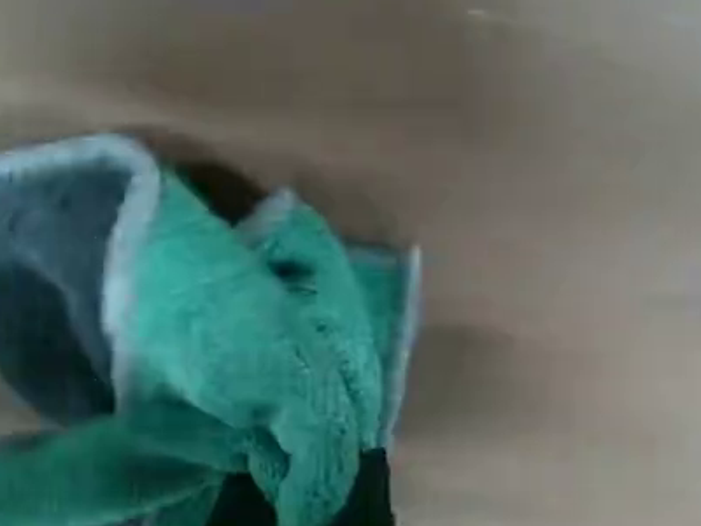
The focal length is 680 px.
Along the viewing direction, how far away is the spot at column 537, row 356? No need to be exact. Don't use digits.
seventeen centimetres

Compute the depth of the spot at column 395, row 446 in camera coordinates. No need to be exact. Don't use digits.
eighteen centimetres

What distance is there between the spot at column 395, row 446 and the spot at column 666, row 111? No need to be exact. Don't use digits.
eleven centimetres

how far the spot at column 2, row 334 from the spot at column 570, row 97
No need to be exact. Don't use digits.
thirteen centimetres

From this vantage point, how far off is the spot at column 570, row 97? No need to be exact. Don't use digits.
thirteen centimetres

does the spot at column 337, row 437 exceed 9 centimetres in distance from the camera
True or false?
true

